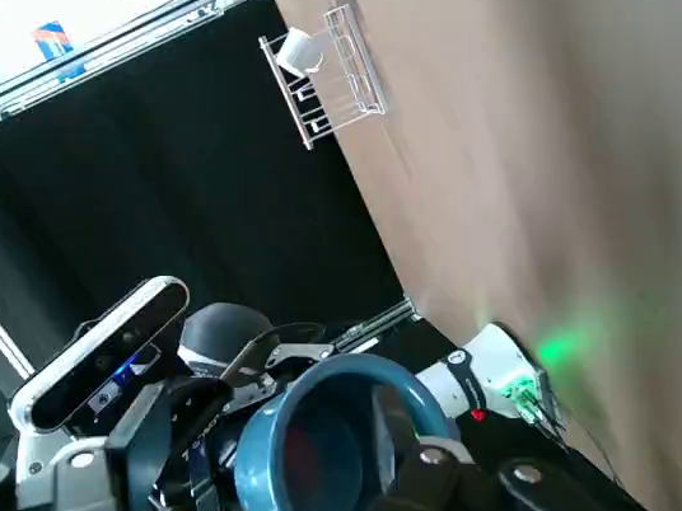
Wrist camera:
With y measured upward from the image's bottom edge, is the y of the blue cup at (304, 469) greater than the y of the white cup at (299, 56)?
No.
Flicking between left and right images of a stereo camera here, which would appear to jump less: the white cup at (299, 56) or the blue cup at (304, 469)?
The white cup.
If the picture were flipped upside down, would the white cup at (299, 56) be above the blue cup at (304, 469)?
No.
